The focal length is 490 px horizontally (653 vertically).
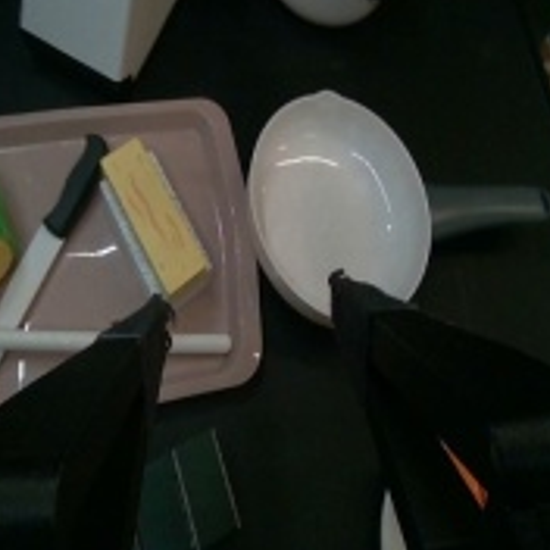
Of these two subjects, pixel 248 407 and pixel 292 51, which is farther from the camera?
pixel 292 51

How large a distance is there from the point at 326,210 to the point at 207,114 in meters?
0.099

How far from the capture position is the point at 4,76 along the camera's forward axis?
0.338 metres

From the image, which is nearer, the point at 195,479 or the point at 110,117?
the point at 195,479

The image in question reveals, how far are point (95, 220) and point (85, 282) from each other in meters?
0.033

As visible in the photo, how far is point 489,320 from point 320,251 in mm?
122

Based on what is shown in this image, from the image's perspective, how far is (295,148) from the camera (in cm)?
34.6

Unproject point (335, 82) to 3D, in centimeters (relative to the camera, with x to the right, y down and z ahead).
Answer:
(4.9, -11.6, 39.1)

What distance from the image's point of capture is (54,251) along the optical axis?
292 millimetres

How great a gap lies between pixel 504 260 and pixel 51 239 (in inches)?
12.29

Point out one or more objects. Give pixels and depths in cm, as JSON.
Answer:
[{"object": "pink tray", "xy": [195, 132], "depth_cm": 34.7}]

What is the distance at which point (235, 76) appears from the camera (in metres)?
0.375

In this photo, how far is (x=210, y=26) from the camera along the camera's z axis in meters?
0.387

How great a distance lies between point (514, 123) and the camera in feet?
1.346

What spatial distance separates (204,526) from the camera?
0.802ft

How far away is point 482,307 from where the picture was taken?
1.146ft

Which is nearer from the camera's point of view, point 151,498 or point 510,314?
point 151,498

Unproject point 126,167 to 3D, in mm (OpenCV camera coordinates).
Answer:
(-91, -50, 294)
